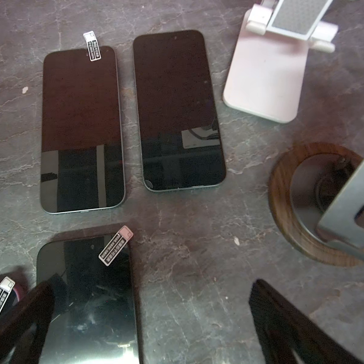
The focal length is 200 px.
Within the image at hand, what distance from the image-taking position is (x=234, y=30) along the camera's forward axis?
221 millimetres

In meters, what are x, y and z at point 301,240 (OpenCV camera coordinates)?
(0.089, 0.041, 0.174)

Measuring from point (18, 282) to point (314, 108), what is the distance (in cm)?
29.2

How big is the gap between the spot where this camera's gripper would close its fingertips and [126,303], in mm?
66

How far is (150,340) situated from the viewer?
150 millimetres

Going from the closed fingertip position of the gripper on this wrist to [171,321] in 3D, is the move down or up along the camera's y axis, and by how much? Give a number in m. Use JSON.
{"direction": "down", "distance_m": 0.048}

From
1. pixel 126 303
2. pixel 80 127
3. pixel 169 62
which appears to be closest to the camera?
pixel 126 303

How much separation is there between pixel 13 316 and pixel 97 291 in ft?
0.28

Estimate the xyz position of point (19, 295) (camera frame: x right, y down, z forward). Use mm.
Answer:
(-118, 77, 133)

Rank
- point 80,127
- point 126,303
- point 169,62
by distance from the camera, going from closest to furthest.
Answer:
point 126,303, point 80,127, point 169,62

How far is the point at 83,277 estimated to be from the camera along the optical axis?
144 mm

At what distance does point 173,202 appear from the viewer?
0.17 m

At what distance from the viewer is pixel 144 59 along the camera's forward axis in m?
0.19

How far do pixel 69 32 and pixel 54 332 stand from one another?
25.7 centimetres

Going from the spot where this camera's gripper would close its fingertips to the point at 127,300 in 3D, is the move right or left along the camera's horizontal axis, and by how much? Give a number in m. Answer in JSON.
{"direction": "left", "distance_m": 0.024}

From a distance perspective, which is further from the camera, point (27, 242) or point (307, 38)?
point (307, 38)

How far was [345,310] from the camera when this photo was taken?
0.17 metres

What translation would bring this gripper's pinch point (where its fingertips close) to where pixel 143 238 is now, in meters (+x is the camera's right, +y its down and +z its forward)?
(-0.015, -0.006, 0.070)

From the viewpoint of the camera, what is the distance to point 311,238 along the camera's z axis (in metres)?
0.17

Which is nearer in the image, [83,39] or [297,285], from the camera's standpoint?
[297,285]

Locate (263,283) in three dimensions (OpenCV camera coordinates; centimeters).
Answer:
(3.3, 4.0, 9.5)

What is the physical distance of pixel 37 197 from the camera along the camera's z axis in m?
0.16

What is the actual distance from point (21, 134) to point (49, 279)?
0.12 meters

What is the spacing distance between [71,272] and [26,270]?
40 millimetres

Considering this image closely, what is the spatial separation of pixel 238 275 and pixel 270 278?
0.080 feet

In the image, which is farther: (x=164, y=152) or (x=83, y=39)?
(x=83, y=39)

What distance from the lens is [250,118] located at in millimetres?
200
